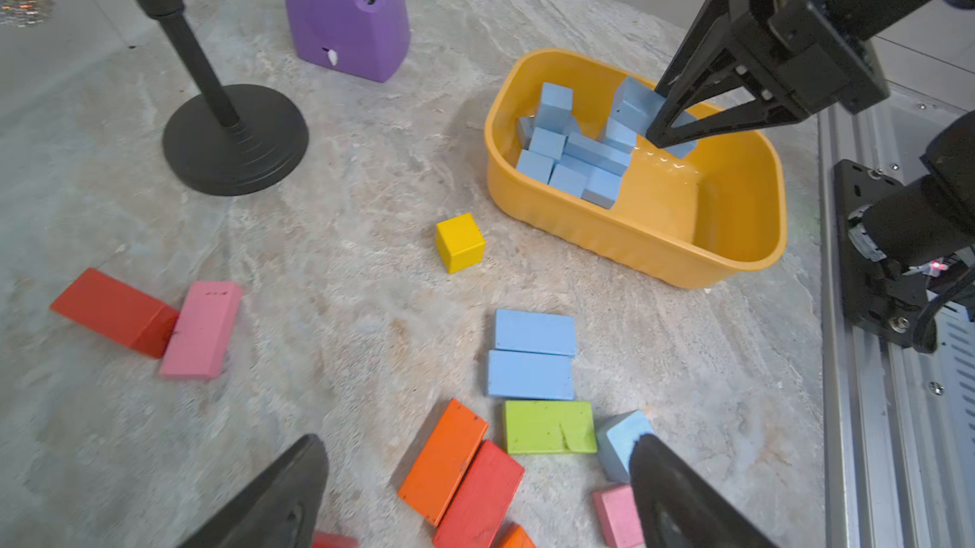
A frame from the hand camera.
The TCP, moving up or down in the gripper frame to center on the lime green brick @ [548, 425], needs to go 11.5 cm down.
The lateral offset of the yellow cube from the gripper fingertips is 1.6 cm left.
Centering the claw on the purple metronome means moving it 12.1 cm left and 11.7 cm up.
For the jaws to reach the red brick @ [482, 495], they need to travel 0.0 cm right, 12.9 cm down and 6.1 cm forward.
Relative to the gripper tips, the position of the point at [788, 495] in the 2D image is lower.
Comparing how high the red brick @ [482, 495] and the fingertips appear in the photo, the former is lower.
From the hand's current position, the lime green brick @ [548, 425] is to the right.
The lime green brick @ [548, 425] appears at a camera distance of 23.0 cm.
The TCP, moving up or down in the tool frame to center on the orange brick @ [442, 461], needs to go 11.8 cm down.
